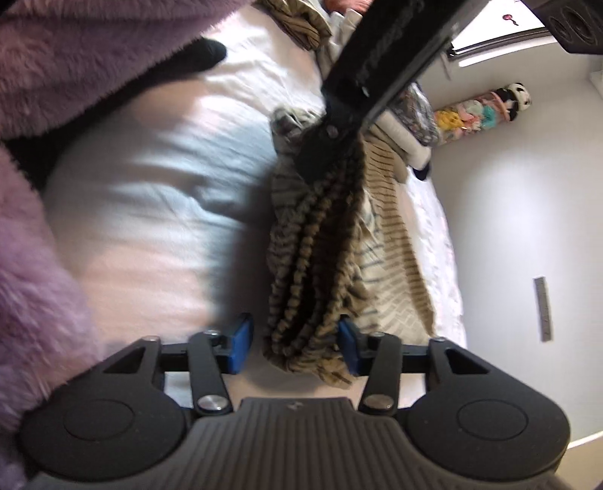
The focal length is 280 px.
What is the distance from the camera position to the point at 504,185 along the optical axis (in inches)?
60.66

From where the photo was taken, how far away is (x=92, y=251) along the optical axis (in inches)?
4.57

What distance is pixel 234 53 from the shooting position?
0.236 m

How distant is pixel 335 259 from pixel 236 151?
131 millimetres

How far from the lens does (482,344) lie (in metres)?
1.477

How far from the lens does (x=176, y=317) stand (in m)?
0.141

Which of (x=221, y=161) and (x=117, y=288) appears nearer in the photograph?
(x=117, y=288)

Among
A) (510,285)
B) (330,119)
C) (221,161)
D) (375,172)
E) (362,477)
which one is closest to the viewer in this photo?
(362,477)

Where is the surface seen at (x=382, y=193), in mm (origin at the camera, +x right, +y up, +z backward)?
(130, 92, -412)

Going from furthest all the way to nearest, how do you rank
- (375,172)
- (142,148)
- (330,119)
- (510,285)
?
(510,285) > (375,172) > (142,148) > (330,119)

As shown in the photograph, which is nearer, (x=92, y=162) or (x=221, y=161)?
(x=92, y=162)

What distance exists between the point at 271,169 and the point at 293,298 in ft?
0.445

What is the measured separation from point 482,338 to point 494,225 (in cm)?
75.5

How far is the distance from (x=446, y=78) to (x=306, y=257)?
6.831ft

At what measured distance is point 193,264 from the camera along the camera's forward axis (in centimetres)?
15.9

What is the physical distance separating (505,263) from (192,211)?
1945mm

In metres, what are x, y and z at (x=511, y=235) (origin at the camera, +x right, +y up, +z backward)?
(1.426, 0.124, -1.480)

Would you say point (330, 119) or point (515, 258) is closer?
point (330, 119)

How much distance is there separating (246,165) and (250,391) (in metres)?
0.167

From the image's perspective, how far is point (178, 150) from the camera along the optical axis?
172mm

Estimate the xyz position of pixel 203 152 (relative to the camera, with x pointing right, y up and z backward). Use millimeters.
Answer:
(-67, 73, -187)

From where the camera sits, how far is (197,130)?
0.621 feet

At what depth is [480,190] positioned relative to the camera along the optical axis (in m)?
1.652
